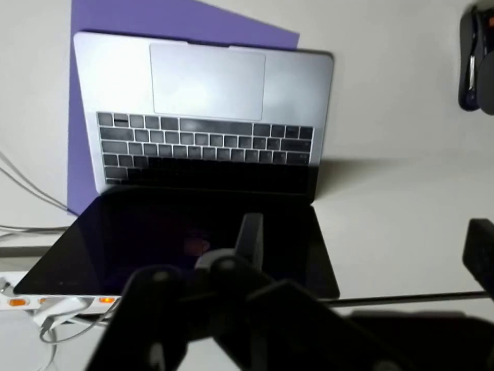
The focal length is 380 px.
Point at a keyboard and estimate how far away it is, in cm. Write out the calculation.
Pixel: (143, 139)
Opposite edges: (101, 148), (311, 148)
Apparent size = 311 - 101 = 210 px
Actual size ≈ 27.7 cm
Distance = focal length · actual size / apparent size = 380 · 27.7 / 210 = 50.1 cm
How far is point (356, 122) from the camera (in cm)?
51.8
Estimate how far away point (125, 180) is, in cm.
51.5
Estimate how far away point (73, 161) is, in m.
0.50
